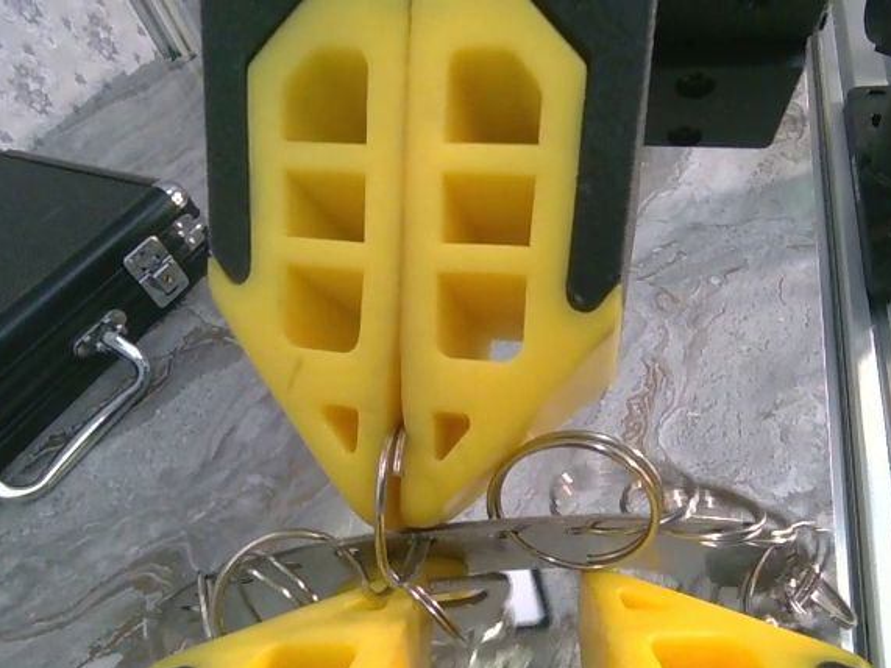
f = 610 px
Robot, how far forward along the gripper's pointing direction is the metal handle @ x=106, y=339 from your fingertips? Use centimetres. Roughly 25.8 cm.
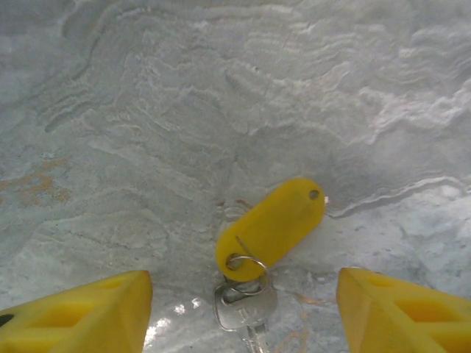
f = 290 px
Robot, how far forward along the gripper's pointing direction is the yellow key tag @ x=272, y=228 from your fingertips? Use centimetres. Roughly 2.1 cm.
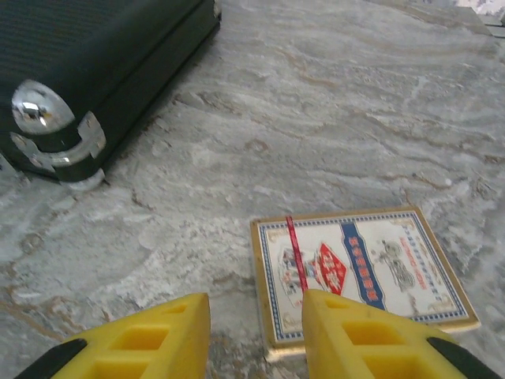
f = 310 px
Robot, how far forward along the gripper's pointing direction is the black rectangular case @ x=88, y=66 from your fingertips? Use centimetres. Roughly 8.6 cm.
